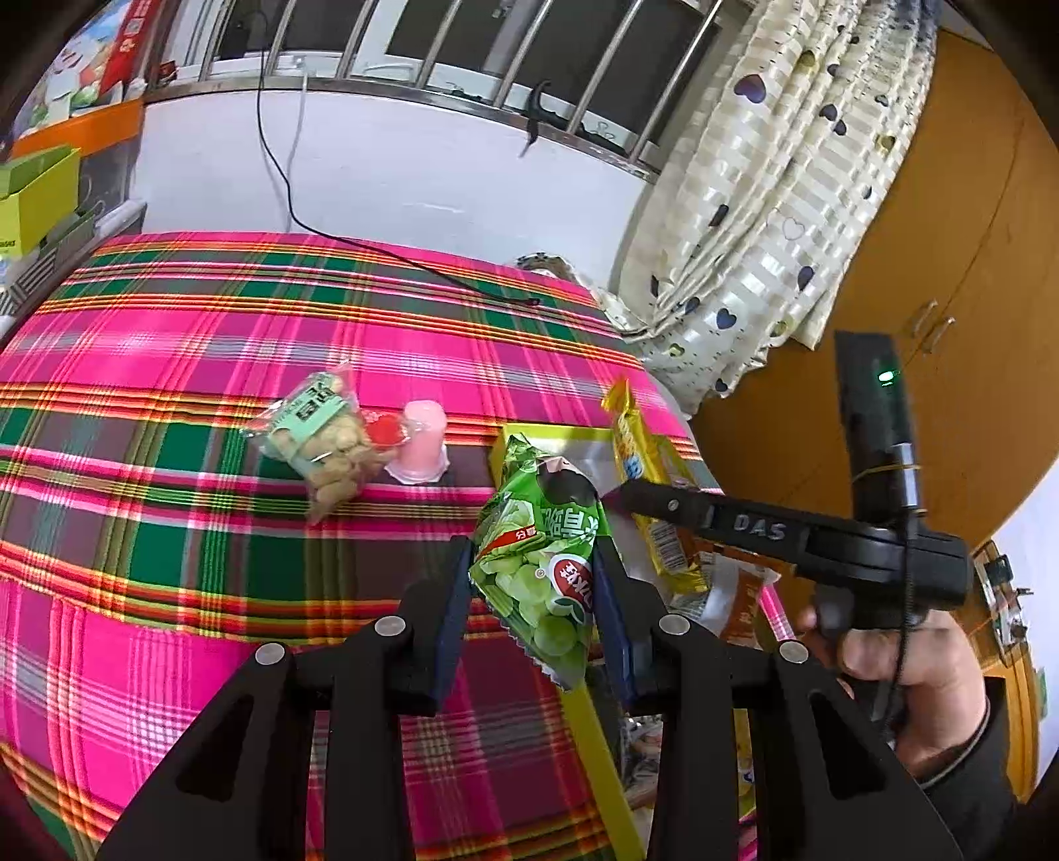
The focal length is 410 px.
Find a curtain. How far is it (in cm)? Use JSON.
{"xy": [782, 199], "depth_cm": 56.6}
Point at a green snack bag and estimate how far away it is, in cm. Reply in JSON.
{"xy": [543, 563], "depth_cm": 11.1}
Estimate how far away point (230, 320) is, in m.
0.276
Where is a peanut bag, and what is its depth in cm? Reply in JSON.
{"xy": [325, 438], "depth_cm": 19.4}
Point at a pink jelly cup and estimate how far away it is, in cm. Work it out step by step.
Location: (421, 441)
Endpoints: (409, 485), (437, 402)
Apparent span = sqrt((437 - 409)^2 + (485 - 402)^2) = 88 px
Real span ≈ 5.5 cm
Distance = focal length * real span / apparent span = 410 * 5.5 / 88 = 25.6 cm
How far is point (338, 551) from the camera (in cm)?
19.8
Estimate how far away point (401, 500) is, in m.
0.236
